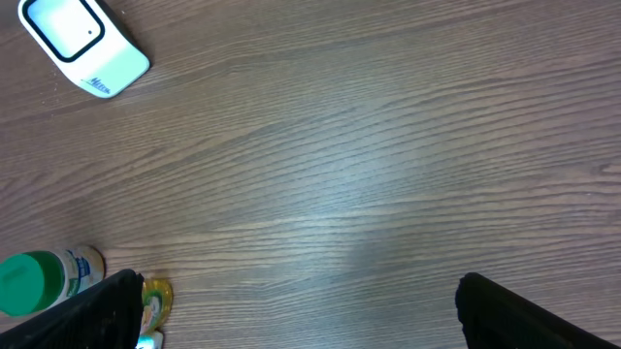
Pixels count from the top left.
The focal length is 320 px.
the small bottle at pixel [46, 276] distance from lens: 33.7cm
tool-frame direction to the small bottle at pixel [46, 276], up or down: down
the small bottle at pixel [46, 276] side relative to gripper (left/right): left
